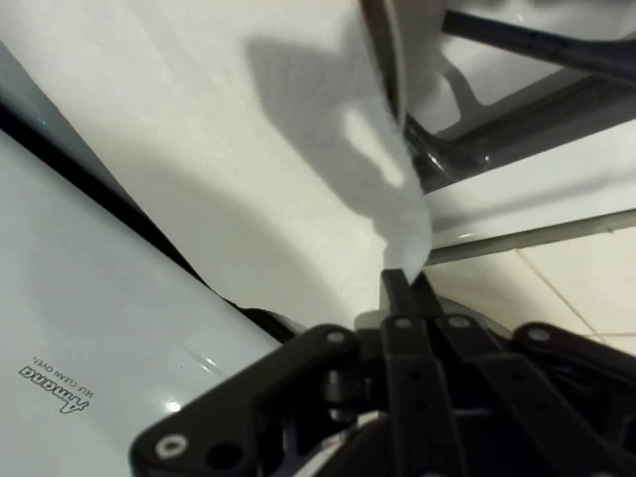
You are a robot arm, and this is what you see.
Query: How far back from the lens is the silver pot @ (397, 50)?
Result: About 15.4 cm from the camera.
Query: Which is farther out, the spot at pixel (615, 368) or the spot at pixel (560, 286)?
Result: The spot at pixel (560, 286) is further away.
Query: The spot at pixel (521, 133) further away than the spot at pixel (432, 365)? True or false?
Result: True.
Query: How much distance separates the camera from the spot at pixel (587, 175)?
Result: It's about 22.6 cm away.
